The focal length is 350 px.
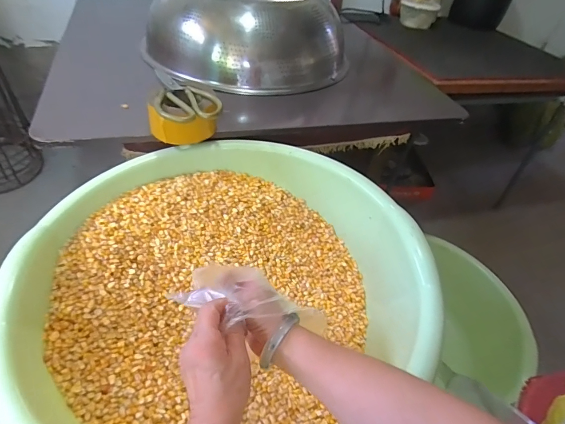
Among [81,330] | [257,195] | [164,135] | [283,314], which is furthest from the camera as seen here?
[257,195]

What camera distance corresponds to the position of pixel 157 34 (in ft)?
2.859

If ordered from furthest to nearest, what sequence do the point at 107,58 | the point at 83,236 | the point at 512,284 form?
the point at 512,284 > the point at 107,58 > the point at 83,236

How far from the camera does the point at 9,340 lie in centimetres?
38.6

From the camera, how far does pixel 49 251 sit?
49.6cm

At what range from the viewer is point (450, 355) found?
1.007 meters

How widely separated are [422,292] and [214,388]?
0.974 ft

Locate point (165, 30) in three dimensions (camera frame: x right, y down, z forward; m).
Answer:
(-0.283, -0.436, 0.862)

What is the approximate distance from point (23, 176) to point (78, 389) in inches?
52.99

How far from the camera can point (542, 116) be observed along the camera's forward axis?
1.993m

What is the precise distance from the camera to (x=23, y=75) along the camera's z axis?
140.7 cm

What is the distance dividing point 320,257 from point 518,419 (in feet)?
1.205

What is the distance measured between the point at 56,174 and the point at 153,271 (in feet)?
4.007

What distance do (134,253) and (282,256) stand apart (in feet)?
0.839

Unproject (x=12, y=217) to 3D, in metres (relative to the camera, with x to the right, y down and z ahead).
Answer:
(-1.017, 0.022, 1.320)

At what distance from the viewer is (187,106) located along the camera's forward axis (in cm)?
60.1

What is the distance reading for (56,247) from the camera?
517 mm

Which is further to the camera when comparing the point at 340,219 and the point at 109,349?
the point at 340,219

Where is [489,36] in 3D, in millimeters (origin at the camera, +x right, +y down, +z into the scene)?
(783, -663, 1357)

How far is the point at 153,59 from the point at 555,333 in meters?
1.449

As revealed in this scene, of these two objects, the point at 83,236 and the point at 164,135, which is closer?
the point at 83,236

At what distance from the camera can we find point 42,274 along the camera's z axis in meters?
0.480

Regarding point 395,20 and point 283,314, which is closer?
point 283,314
